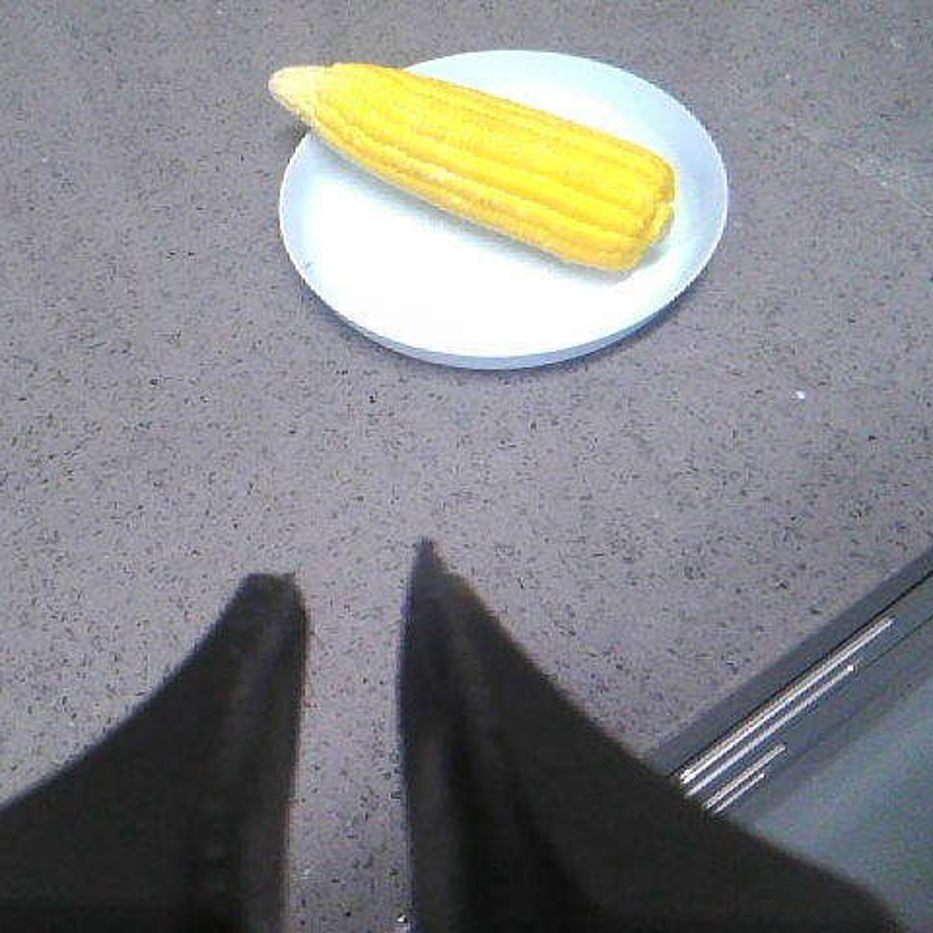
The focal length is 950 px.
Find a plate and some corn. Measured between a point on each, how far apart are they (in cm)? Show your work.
Plate: at (434, 286), depth ≈ 38.9 cm
Corn: at (541, 179), depth ≈ 36.5 cm
Difference in the image plane ≈ 5.4 cm
Depth difference = 38.9 - 36.5 = 2.4 cm
Straight-line distance = √(difference in the image plane² + depth difference²) = √(5.4² + 2.4²) = 5.9 cm
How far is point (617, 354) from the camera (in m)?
0.37
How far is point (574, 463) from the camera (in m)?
0.34
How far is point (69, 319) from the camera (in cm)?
40.6
